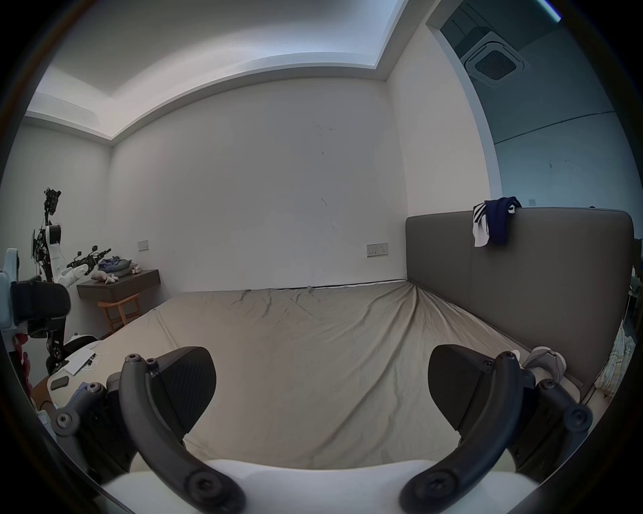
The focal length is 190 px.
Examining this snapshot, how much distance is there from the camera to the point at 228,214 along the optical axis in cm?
135.9

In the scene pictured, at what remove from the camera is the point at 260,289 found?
4.713 feet

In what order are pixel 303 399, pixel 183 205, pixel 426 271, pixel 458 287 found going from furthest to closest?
pixel 183 205
pixel 426 271
pixel 458 287
pixel 303 399

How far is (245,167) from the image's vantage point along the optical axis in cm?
131.1

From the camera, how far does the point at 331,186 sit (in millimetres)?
1372

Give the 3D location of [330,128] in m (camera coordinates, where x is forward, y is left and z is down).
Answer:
(1.298, -0.073, -1.033)

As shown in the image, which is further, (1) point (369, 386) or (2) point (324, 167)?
(2) point (324, 167)

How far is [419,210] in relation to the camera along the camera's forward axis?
4.102 feet

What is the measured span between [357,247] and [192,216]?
1396 mm

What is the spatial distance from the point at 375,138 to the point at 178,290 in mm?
2196

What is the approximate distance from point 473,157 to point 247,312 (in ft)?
4.87

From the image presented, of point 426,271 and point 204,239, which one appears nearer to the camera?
point 426,271

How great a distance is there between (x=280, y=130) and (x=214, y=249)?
109.9cm

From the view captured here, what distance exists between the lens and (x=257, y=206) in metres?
1.36

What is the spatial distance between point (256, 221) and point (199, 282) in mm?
751

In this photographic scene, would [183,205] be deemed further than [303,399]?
Yes

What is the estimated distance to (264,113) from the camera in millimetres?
1244

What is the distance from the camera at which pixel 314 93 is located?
1232 millimetres

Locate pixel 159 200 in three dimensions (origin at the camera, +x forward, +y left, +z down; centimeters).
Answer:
(128.7, 150.0, -52.3)

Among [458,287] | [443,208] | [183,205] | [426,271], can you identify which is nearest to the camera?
[458,287]

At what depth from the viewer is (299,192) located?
1.37m

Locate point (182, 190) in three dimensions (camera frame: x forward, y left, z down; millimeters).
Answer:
(1295, 1209, -584)

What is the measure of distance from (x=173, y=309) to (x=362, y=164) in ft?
5.82
